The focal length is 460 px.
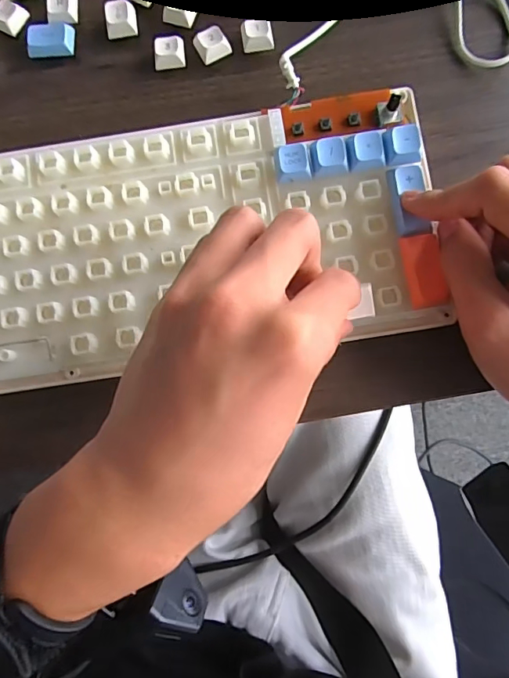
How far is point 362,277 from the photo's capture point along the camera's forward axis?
23.4cm

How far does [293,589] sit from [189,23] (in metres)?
0.383

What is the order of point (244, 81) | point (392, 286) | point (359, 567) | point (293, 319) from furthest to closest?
point (359, 567)
point (244, 81)
point (392, 286)
point (293, 319)

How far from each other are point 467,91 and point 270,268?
20.4 cm

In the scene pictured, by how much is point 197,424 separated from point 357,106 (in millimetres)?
199

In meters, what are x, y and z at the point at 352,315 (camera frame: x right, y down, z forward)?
(0.047, -0.011, 0.218)

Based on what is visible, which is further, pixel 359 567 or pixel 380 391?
pixel 359 567

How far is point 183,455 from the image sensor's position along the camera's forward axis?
14.9 cm

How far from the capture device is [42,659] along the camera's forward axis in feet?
0.536

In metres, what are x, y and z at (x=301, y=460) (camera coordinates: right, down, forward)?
(0.035, 0.092, 0.347)

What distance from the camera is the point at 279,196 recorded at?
0.243 m

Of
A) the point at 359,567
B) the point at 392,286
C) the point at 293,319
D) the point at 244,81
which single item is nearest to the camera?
the point at 293,319

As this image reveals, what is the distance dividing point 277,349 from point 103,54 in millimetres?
252

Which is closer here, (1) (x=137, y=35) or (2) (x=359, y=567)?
(1) (x=137, y=35)

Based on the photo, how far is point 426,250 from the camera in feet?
0.738

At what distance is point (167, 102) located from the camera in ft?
0.909

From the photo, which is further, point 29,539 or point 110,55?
point 110,55

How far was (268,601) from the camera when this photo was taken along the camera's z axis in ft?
1.053

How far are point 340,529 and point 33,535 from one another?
230 millimetres

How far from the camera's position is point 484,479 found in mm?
248

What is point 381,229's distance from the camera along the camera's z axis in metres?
0.236

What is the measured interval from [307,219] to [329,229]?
0.066 m

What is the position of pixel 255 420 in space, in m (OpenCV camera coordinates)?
(0.000, 0.026, 0.148)
